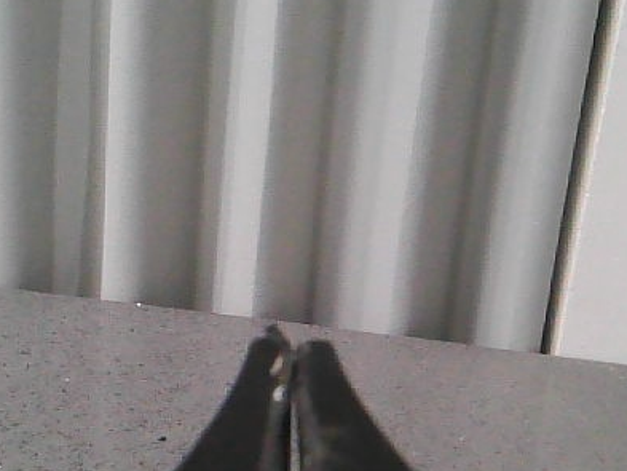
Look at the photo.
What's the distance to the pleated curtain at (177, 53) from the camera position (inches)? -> Measured from the camera, the pleated curtain at (177, 53) is 26.9 in away.
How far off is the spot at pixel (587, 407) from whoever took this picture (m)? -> From the viewpoint of this photo, the spot at pixel (587, 407) is 0.626 m away.
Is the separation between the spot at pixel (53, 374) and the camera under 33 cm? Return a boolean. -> False
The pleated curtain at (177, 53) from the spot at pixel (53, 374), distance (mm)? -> The straight-line distance between the pleated curtain at (177, 53) and the spot at pixel (53, 374) is 290 mm.
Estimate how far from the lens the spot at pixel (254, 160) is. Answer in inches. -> Seen from the camera, the spot at pixel (254, 160) lies at a depth of 26.8 in.
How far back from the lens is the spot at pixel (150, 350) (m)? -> The range from the camera to the spot at pixel (150, 350) is 0.642 m.
